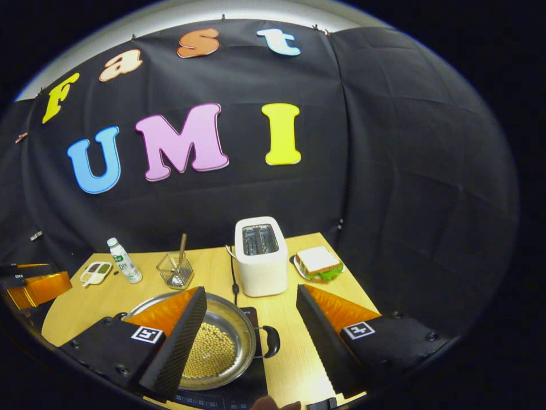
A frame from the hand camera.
The range from the camera to point 113,274 is 49.5 cm.
Taking depth into account, point 187,135 and point 268,301 are 76.0 cm apart.
Given point 251,119 and point 301,213, the farther one from the lens is point 301,213.
From the lens, point 187,135 is about 66.8 cm away.
Depth-wise, point 98,208 exceeds point 268,301 by 16.4 cm.
